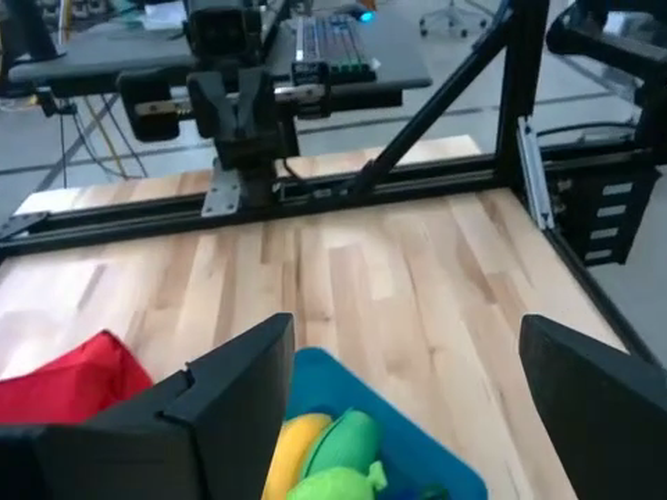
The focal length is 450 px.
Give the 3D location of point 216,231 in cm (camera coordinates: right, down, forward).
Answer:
(-17.0, -2.8, 67.4)

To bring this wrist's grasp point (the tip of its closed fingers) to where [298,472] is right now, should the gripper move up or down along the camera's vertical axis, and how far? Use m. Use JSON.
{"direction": "down", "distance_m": 0.155}

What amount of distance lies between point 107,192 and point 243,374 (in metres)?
0.807

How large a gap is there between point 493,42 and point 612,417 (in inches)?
21.75

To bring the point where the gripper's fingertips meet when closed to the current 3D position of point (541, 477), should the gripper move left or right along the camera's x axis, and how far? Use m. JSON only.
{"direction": "right", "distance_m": 0.150}

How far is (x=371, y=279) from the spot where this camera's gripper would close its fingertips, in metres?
0.451

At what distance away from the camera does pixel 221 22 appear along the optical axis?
421mm

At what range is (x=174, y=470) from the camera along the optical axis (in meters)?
0.056

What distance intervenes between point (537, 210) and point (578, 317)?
0.179 m

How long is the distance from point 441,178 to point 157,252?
0.430 m

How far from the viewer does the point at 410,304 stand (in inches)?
20.36

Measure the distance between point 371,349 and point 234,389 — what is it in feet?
1.361

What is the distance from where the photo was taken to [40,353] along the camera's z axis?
51.9 cm

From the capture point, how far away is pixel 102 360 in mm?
411

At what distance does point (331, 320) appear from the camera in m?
0.513

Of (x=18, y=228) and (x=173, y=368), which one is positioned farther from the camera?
(x=18, y=228)

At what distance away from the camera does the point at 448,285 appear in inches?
21.06

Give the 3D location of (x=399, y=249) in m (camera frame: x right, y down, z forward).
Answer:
(0.089, -0.001, 0.599)

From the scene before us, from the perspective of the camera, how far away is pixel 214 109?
1.349 ft

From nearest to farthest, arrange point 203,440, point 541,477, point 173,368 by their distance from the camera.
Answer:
1. point 203,440
2. point 541,477
3. point 173,368

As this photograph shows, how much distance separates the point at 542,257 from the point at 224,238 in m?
0.435

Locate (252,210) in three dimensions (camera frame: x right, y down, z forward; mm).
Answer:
(-116, -58, 664)

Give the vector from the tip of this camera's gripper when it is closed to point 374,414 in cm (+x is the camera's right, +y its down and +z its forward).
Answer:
(1.7, 12.2, 27.4)

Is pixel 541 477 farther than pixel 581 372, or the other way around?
pixel 541 477

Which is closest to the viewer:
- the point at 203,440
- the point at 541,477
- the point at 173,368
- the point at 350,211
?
the point at 203,440

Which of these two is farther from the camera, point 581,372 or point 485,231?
point 485,231

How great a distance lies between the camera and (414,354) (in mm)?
462
